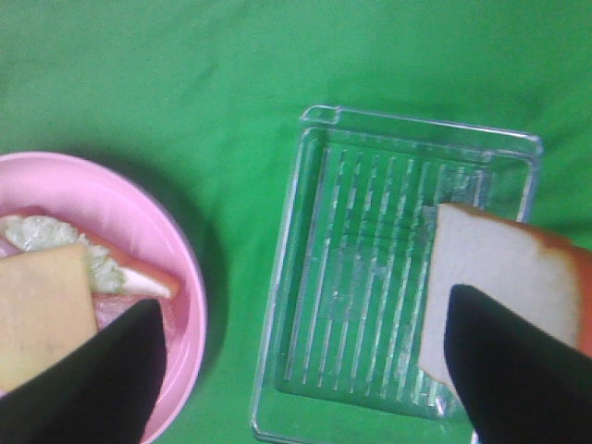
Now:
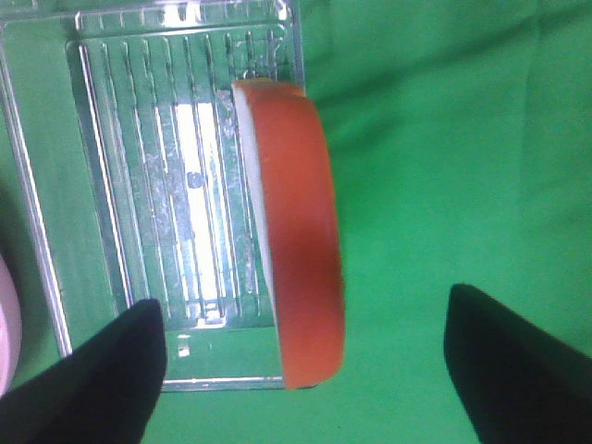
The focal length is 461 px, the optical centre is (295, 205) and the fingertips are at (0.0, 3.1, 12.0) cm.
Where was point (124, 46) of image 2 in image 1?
[359, 155]
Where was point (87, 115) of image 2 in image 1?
[312, 196]
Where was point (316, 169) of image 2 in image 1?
out of view
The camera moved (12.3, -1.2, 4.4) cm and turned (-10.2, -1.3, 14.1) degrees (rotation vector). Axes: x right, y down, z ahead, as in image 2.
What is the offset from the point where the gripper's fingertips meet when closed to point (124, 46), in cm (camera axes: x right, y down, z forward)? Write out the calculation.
Match in image 1: (359, 155)
Lens distortion: small
With the camera's turn undone = (359, 155) rotated by (10.2, 1.3, -14.1) degrees = (347, 54)
Disparity in x = 347 − 124 = 223 px
Pixels from centre = 347 − 295 = 52 px
Depth = (focal length × move right − pixels from centre × move ahead) / disparity = (461 × 12.3 − 52 × 4.4) / 223 = (5670.3 − 228.8) / 223 = 5441.5 / 223 = 24.4 cm
Right of the camera = (x − centre x) × depth / focal length = (124 − 295) × 24.4 / 461 = -9.1 cm
Down from the camera = (y − centre y) × depth / focal length = (46 − 205) × 24.4 / 461 = -8.4 cm
Offset = (right, down, depth) − fingertips = (-9.1, -8.4, 24.4) − (0.0, 3.1, 12.0) = (-9.1, -11.5, 12.4) cm
Between the fingers? no
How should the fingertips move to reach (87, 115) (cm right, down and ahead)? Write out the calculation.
Match in image 1: (312, 196)
Lens distortion: small
With the camera's turn undone = (312, 196) rotated by (10.2, 1.3, -14.1) degrees = (310, 108)
Disparity in x = 310 − 87 = 223 px
Pixels from centre = 310 − 295 = 15 px
Depth = (focal length × move right − pixels from centre × move ahead) / disparity = (461 × 12.3 − 15 × 4.4) / 223 = (5670.3 − 66) / 223 = 5604.3 / 223 = 25.1 cm
Right of the camera = (x − centre x) × depth / focal length = (87 − 295) × 25.1 / 461 = -11.3 cm
Down from the camera = (y − centre y) × depth / focal length = (115 − 205) × 25.1 / 461 = -4.9 cm
Offset = (right, down, depth) − fingertips = (-11.3, -4.9, 25.1) − (0.0, 3.1, 12.0) = (-11.3, -8.0, 13.1) cm
Between the fingers? no
